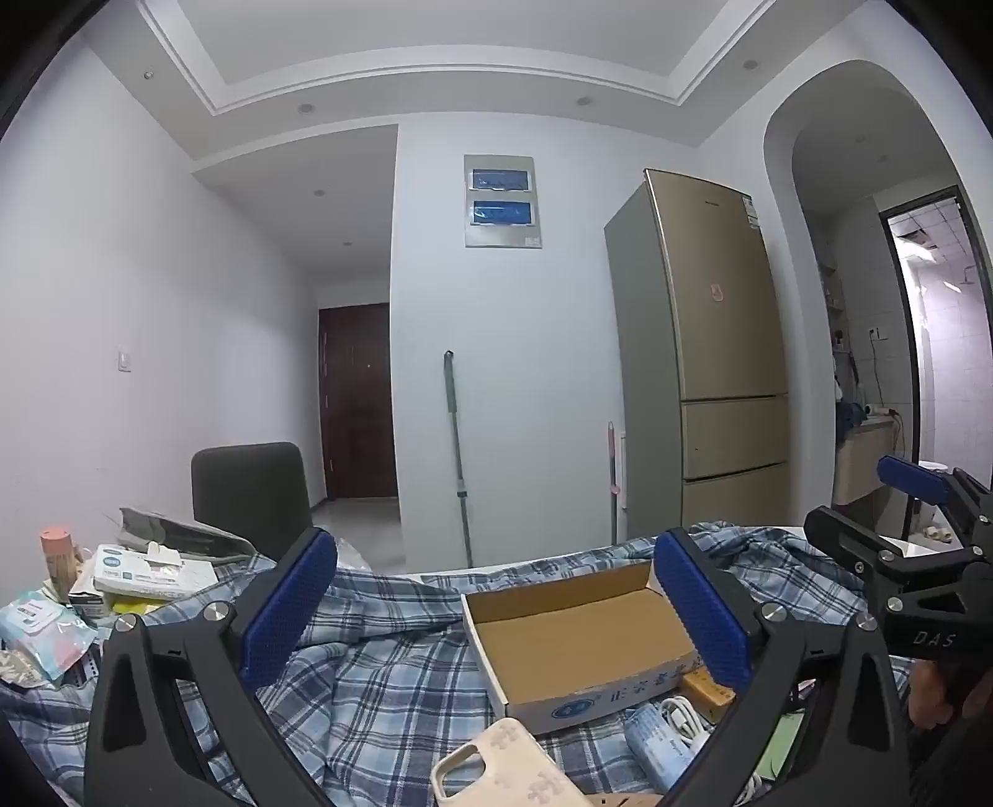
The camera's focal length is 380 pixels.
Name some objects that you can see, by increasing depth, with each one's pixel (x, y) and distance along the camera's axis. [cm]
open cardboard box: [551, 655]; 30.5 cm
gray chair: [258, 493]; 89.1 cm
gold refrigerator: [707, 429]; 109.0 cm

